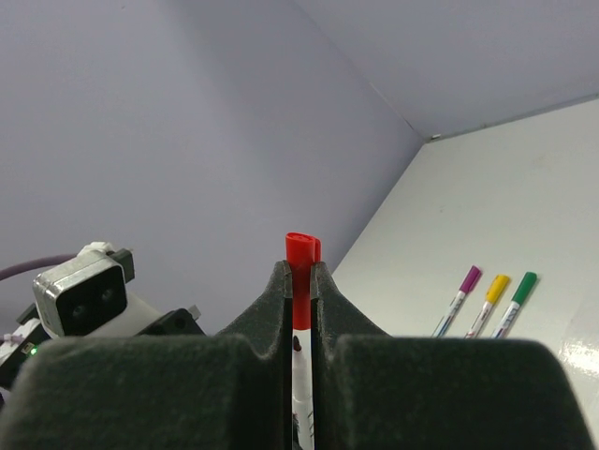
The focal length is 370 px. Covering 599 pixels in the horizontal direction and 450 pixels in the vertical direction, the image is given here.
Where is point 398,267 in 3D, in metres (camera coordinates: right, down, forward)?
(0.169, 0.068, 0.670)

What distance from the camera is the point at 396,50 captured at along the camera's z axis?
0.771 meters

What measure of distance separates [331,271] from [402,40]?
525 millimetres

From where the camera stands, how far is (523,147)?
2.001 ft

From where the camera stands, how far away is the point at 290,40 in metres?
0.829

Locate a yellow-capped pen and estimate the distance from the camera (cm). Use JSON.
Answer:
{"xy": [495, 290], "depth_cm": 45.3}

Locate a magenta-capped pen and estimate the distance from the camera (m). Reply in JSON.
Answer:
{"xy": [459, 298], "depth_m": 0.494}

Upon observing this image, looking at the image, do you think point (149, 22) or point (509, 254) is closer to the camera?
point (509, 254)

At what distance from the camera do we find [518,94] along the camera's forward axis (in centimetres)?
67.4

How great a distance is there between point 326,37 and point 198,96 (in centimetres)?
33.5

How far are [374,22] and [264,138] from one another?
0.329m

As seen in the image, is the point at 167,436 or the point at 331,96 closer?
the point at 167,436

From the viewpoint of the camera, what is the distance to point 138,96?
728 mm

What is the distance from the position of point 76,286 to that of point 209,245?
597mm

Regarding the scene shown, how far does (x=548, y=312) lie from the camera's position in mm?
391

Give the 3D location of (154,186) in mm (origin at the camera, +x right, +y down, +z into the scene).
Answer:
(-309, -90, 749)

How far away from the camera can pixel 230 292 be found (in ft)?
2.683

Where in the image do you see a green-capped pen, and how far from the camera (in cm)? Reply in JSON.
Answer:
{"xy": [515, 302], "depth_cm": 42.3}

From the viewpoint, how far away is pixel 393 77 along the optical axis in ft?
2.767

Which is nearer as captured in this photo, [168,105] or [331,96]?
[168,105]
